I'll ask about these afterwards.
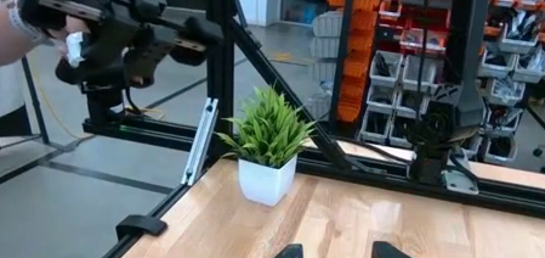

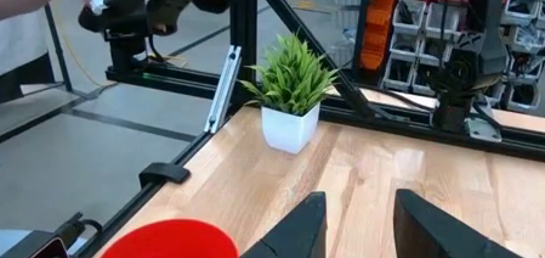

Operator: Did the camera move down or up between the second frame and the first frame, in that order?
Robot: up
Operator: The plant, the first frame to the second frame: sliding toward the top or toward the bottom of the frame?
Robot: toward the top
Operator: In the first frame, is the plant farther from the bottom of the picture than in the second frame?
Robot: no
